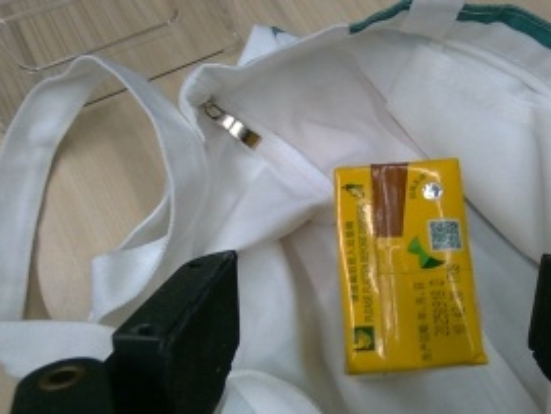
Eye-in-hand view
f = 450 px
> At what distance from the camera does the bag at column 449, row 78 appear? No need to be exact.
Close to 23 centimeters.
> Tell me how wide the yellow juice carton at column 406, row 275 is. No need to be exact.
I'd estimate 4 centimeters.
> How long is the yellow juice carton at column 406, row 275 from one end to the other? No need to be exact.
close to 6 centimeters
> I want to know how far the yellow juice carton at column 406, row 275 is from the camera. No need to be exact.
I'd estimate 13 centimeters.
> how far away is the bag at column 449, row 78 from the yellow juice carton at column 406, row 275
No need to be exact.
15 centimeters or so.
